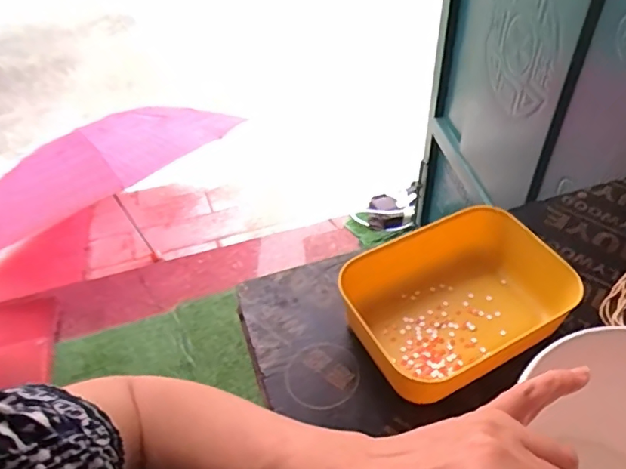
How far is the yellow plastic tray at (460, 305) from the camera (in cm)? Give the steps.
Endpoints: (373, 362), (558, 254)
True size ~ 19.4 cm
Size in pixels = sqrt((558 - 373)**2 + (362 - 254)**2) = 214 px
Focal length ~ 520 px
Depth = focal length * true size / size in pixels = 520 * 19.4 / 214 = 47.1 cm
